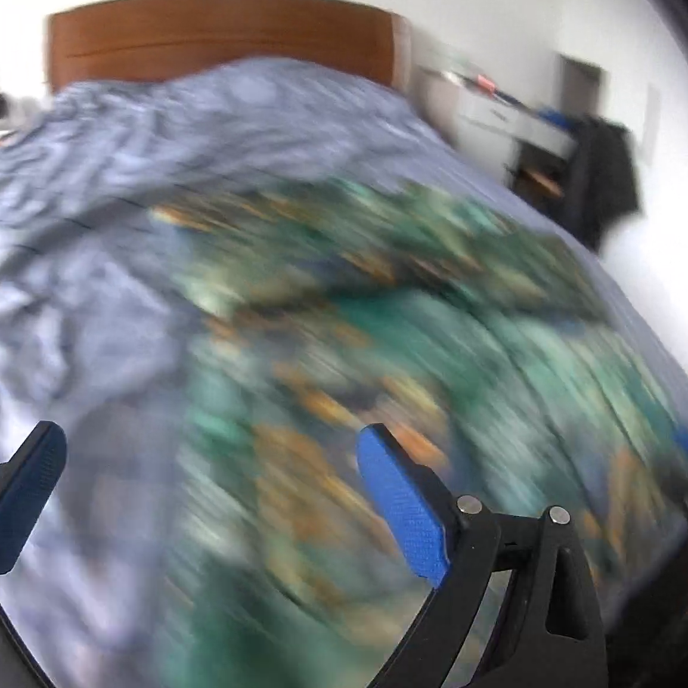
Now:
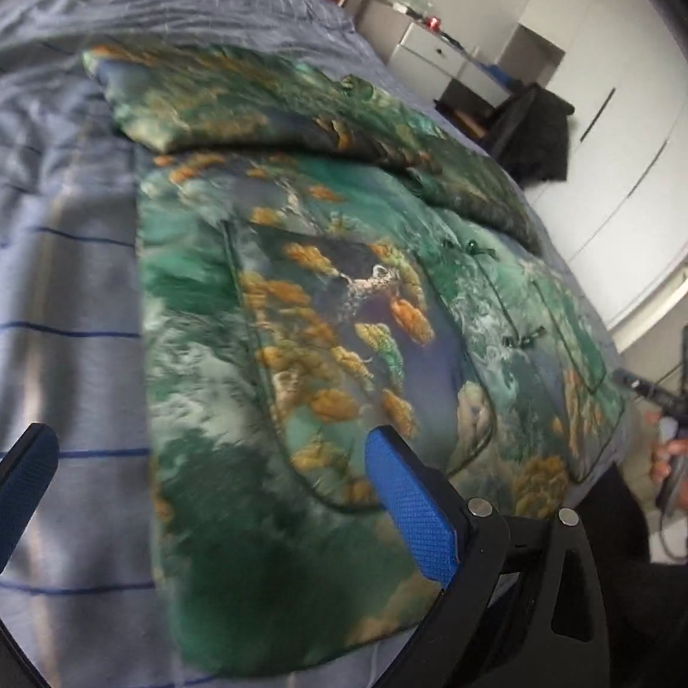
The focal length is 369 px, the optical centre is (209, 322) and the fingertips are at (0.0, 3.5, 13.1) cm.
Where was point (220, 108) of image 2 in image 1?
[267, 268]
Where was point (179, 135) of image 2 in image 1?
[230, 302]
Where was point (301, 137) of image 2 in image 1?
[339, 282]
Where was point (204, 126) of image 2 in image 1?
[251, 290]
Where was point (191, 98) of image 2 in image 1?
[242, 260]
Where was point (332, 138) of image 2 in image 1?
[367, 274]
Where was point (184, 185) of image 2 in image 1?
[229, 352]
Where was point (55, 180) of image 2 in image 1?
[129, 347]
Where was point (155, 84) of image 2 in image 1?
[212, 250]
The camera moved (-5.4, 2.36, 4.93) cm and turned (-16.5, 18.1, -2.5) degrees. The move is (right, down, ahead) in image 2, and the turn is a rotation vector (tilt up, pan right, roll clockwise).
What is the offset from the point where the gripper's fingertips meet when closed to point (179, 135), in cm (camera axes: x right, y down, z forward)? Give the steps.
Same point in image 1: (230, 302)
Lens distortion: noticeable, but triangulation still works here
Without the rotation = (230, 302) rotated by (16.5, -18.1, 2.5) degrees = (111, 185)
Parallax in x = 111 - 179 = -68 px
Pixels from centre = 111 - 209 = -98 px
Depth = (focal length × move right - pixels from centre × move ahead) / parallax = (369 × (-5.4) - (-98) × 4.93) / (-68) = (-1992.6 - (-483.14)) / (-68) = -1509.46 / (-68) = 22.2 cm
Right of the camera ≈ -2.0 cm
Down from the camera ≈ -12.4 cm
Offset = (right, down, depth) - fingertips = (-2.0, -12.4, 22.2) - (0.0, 3.5, 13.1) = (-2.0, -15.9, 9.1) cm
Between the fingers? no
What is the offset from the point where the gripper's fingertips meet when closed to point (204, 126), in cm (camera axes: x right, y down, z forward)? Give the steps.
Same point in image 1: (251, 290)
Lens distortion: noticeable, but triangulation still works here
Without the rotation = (251, 290) rotated by (16.5, -18.1, 2.5) degrees = (135, 174)
Parallax in x = 135 - 204 = -69 px
Pixels from centre = 135 - 209 = -74 px
Depth = (focal length × move right - pixels from centre × move ahead) / parallax = (369 × (-5.4) - (-74) × 4.93) / (-69) = (-1992.6 - (-364.82)) / (-69) = -1627.78 / (-69) = 23.6 cm
Right of the camera ≈ -0.4 cm
Down from the camera ≈ -14.0 cm
Offset = (right, down, depth) - fingertips = (-0.4, -14.0, 23.6) - (0.0, 3.5, 13.1) = (-0.4, -17.5, 10.5) cm
Between the fingers? no
